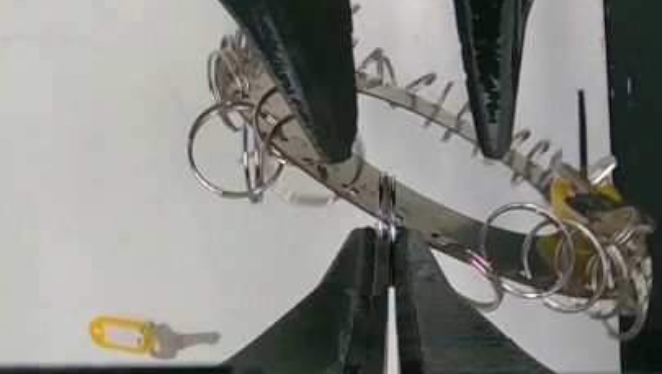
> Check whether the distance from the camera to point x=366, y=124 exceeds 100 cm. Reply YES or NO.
NO
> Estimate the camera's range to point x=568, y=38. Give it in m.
About 0.365 m.
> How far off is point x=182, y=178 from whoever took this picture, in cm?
Estimated at 45.4 cm.
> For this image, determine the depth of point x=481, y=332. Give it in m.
It's roughly 0.090 m from the lens.
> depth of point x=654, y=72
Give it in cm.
Roughly 35.7 cm.
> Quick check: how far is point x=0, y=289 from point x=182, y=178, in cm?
Close to 16.8 cm.
